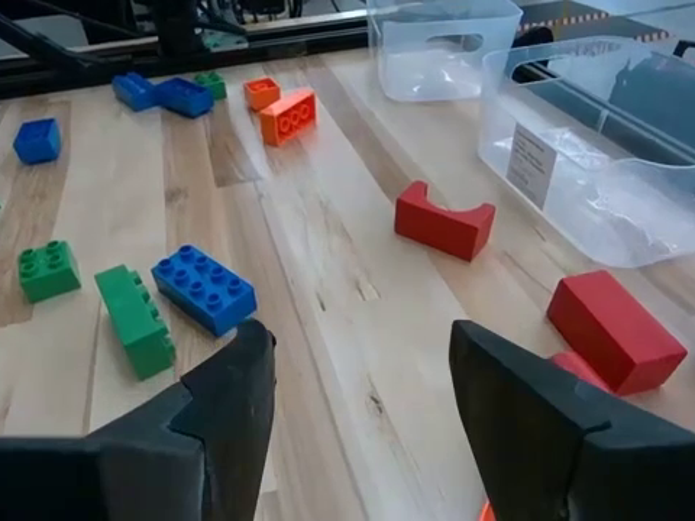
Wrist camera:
Someone meant to say 'the right one' of the blue brick at pixel (201, 284) and the red brick at pixel (617, 332), as the camera sees them, but said 'the left one' by mistake. Which did they intend, the blue brick at pixel (201, 284) or the red brick at pixel (617, 332)? The red brick.
A tight bounding box around the red brick at pixel (617, 332) must grow to also include the red arch. Which side edge has to be pushed outward, the left or right one? Left.
After rotating this photo by 180 degrees, is the blue brick at pixel (201, 284) to the left or right of the red arch? Right.
If this image were a map with north pointing down, which of the red arch or the red brick at pixel (617, 332) would lie further north? The red brick.
